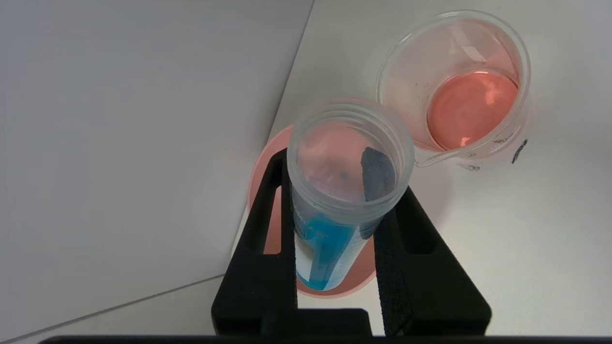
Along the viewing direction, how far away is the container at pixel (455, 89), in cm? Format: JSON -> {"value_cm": 26.4}
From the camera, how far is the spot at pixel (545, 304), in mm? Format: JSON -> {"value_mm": 232}
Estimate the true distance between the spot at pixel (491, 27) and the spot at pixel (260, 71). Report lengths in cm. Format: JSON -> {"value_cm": 23.7}
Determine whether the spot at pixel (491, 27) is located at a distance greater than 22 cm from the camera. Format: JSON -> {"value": false}
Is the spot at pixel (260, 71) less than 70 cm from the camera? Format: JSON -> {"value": true}
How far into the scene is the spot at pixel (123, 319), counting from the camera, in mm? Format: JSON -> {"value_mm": 334}
